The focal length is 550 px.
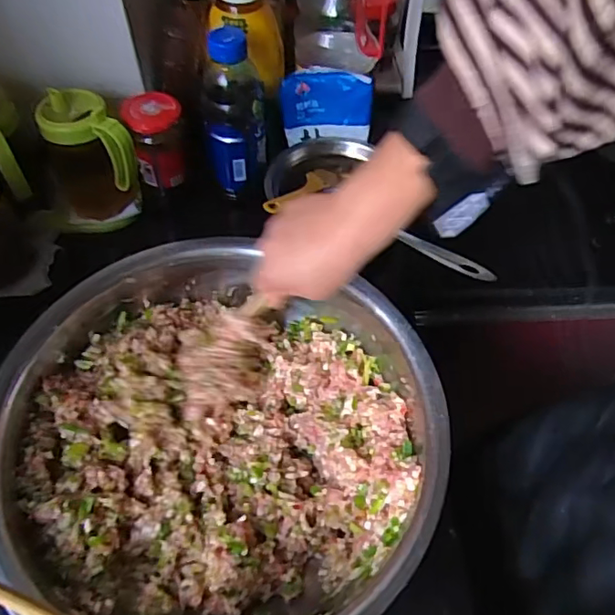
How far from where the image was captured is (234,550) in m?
0.424

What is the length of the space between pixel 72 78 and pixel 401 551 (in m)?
0.662

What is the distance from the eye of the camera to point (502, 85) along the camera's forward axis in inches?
13.26

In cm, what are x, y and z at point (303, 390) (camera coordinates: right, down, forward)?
(-0.4, 8.0, 52.5)

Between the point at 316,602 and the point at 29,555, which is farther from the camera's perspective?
the point at 316,602

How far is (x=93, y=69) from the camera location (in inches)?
26.92

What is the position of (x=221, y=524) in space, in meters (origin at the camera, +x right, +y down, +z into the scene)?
(-0.069, 0.174, 0.443)

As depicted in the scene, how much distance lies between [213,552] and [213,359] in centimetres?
16.0

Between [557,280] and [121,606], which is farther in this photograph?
[557,280]

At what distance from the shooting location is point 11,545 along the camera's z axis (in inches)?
15.37

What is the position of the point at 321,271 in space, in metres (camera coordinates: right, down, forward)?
(0.011, -0.029, 0.445)

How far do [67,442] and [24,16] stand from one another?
19.39 inches

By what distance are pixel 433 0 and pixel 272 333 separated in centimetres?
63.9

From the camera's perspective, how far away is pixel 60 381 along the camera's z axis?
47.6 centimetres

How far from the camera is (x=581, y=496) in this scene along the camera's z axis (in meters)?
0.418

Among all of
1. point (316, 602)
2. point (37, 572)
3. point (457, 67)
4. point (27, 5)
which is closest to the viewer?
point (457, 67)

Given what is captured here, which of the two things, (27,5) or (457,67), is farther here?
(27,5)

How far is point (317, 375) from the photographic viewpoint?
0.527m

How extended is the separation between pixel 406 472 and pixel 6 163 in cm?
50.3

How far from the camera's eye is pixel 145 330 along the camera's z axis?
521 millimetres

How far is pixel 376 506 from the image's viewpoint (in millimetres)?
440

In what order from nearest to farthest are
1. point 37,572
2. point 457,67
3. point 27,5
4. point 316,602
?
1. point 457,67
2. point 37,572
3. point 316,602
4. point 27,5

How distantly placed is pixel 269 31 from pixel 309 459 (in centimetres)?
46.0
